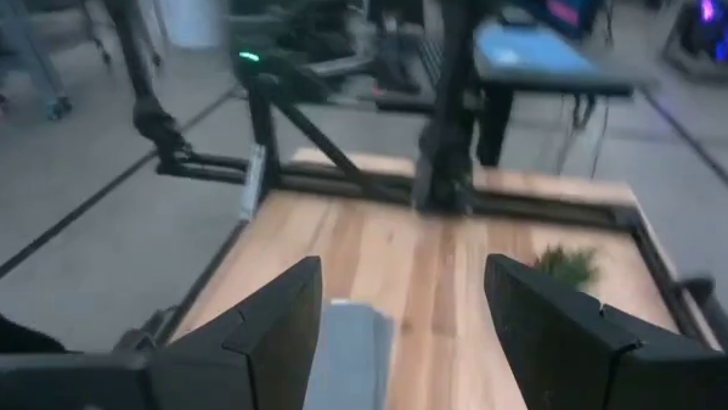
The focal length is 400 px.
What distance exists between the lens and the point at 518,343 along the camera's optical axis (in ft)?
0.28

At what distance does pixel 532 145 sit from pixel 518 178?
1.89 meters

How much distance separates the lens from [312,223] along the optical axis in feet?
2.53

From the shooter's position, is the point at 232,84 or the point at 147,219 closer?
the point at 147,219

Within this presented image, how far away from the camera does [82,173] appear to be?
2.49m

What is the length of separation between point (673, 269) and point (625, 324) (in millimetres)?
755

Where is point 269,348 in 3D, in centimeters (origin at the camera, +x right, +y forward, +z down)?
(-1.5, 6.5, 2.3)

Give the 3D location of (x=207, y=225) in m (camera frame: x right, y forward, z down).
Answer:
(-0.826, 2.082, 0.109)

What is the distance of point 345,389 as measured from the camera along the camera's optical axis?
487mm

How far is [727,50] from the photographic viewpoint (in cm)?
365.5

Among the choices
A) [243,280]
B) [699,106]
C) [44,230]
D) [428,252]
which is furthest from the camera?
[699,106]

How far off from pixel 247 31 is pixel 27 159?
3.00m

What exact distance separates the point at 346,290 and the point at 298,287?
56.9cm

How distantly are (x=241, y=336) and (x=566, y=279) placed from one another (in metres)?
0.56

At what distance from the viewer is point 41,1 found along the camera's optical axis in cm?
333.7

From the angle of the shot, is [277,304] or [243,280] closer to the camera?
[277,304]

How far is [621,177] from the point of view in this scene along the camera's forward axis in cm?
242.5

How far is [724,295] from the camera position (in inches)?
66.80

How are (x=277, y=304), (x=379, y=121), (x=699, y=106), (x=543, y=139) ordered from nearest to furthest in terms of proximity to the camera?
(x=277, y=304), (x=543, y=139), (x=379, y=121), (x=699, y=106)

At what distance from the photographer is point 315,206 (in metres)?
0.81

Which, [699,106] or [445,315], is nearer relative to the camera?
[445,315]

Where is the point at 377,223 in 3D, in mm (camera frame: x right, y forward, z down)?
(26, 770, 35)

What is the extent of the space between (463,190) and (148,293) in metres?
1.52
